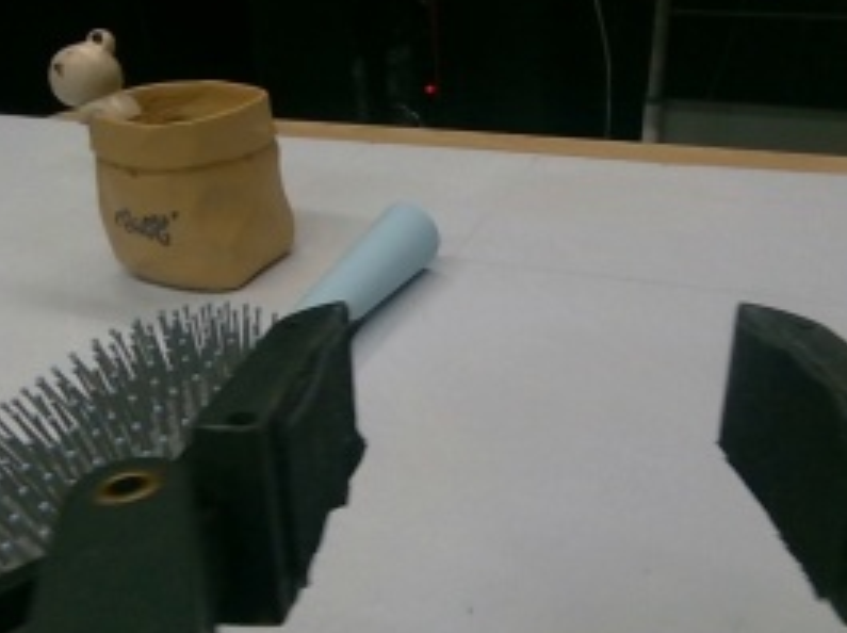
If the brush handle at column 394, row 247 and the tan pouch at column 196, row 215 traded places, would the brush handle at column 394, row 247 end up to the right or left of the tan pouch at column 196, row 215? Return JSON. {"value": "left"}
If the brush handle at column 394, row 247 tows the tan pouch at column 196, row 215 behind it, which way is the pair heading in the image, left or right? Return JSON. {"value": "right"}
